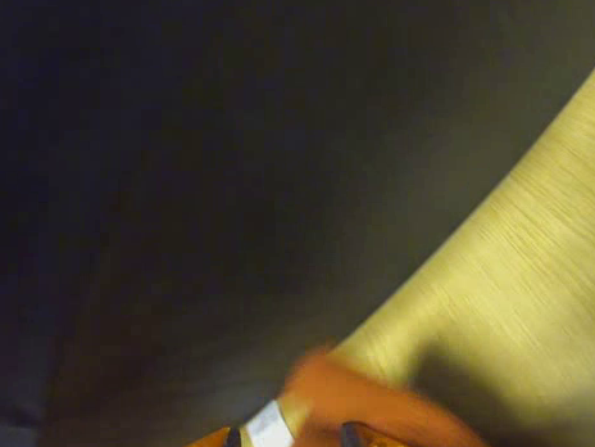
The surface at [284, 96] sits 12.5 cm from the camera.
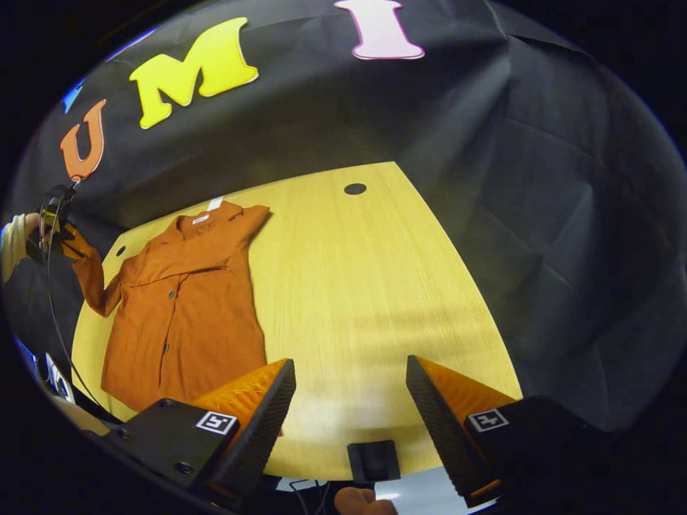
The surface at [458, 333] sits 28.4 cm from the camera.
